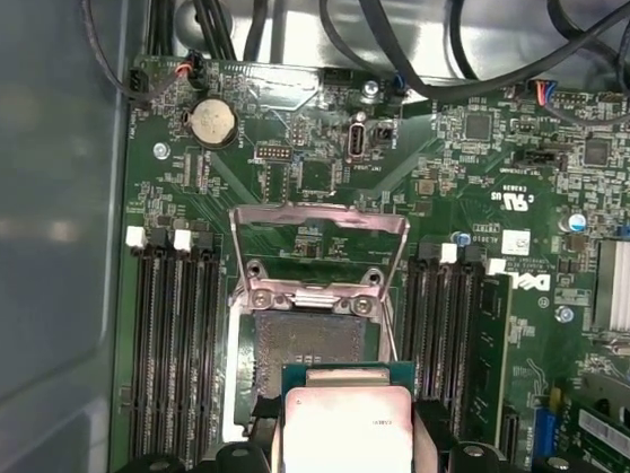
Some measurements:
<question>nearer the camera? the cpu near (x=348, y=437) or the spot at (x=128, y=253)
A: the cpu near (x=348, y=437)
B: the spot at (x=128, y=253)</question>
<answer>A: the cpu near (x=348, y=437)</answer>
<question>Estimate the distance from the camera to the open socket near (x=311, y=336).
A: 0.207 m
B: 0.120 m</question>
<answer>A: 0.207 m</answer>
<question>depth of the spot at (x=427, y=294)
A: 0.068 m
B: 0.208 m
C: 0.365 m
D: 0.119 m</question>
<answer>B: 0.208 m</answer>
